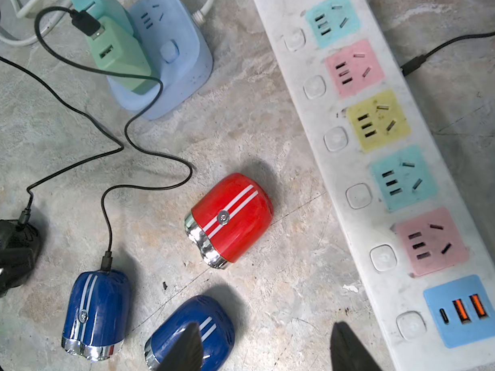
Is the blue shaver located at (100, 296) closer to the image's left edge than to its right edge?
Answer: Yes.
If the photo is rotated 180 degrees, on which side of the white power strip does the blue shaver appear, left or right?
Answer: Right.
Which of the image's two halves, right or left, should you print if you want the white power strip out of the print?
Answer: Left.
